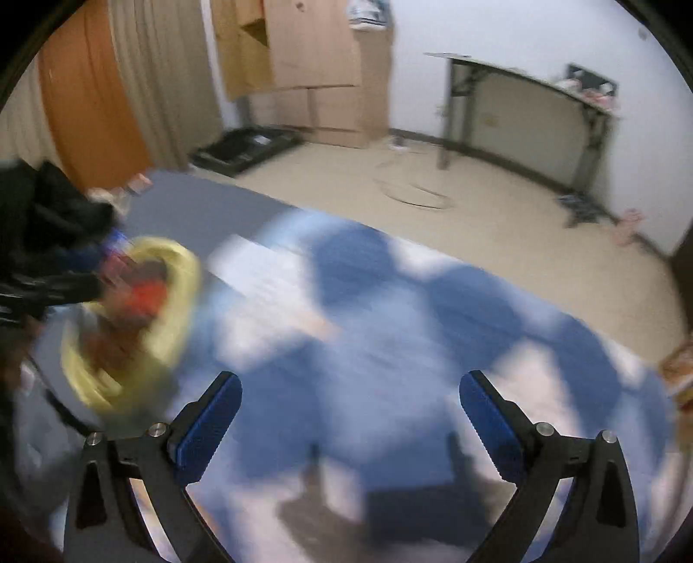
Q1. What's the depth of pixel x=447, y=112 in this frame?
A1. 1.159m.

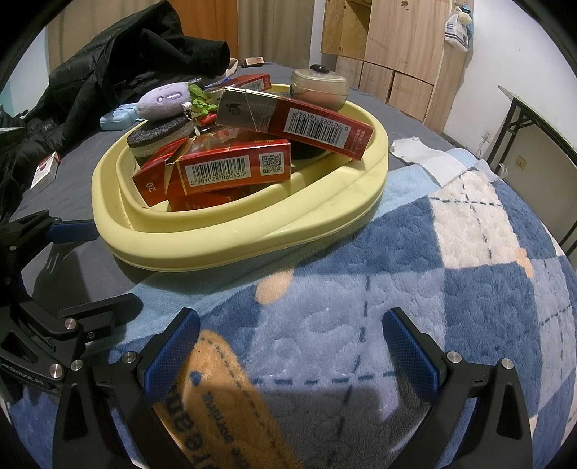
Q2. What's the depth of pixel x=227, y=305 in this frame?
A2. 0.121m.

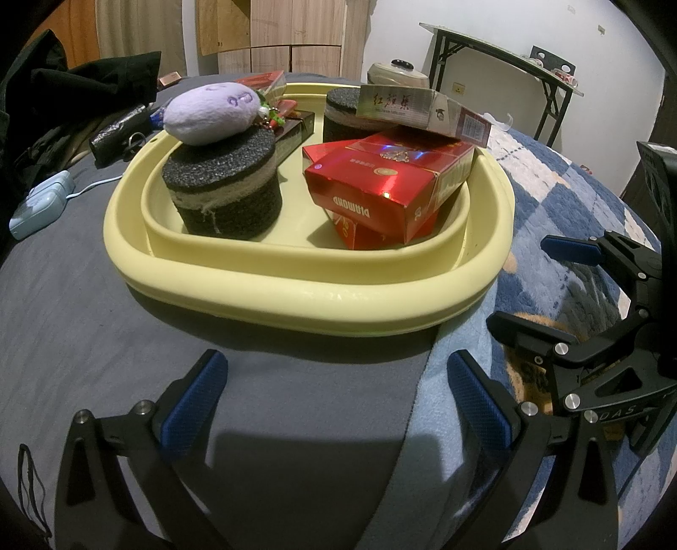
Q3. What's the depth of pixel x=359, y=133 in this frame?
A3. 0.171m.

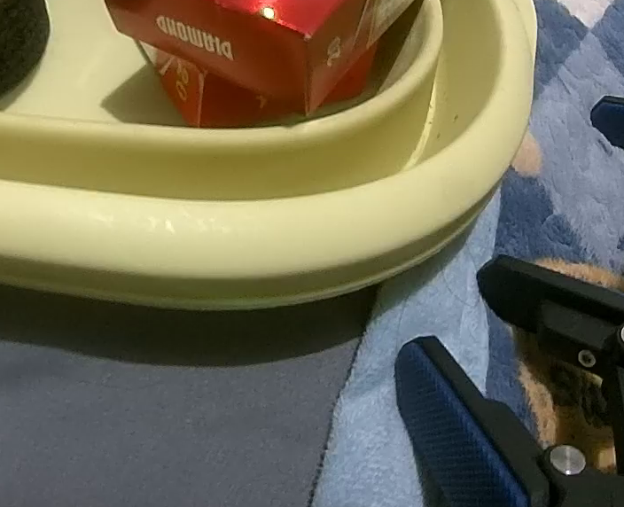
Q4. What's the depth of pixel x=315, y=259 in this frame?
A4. 0.092m.

